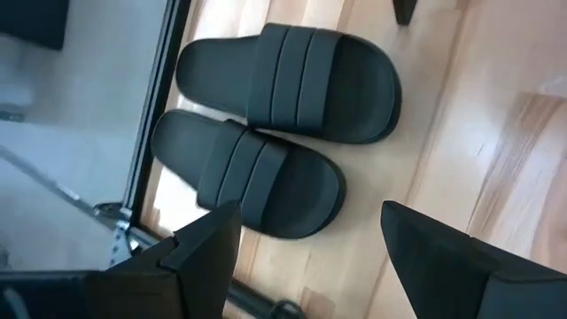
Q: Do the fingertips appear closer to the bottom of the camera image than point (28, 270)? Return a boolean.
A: false
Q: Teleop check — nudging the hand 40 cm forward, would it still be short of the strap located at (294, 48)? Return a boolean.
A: false
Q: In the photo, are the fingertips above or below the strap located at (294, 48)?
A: below
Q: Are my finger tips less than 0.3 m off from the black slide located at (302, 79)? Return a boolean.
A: true
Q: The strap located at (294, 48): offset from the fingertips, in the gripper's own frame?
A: left: 0.3 cm, up: 6.4 cm, forward: 19.9 cm
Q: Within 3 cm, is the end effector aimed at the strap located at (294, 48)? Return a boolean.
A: false
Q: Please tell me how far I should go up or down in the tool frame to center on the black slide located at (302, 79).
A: up: 3.7 cm
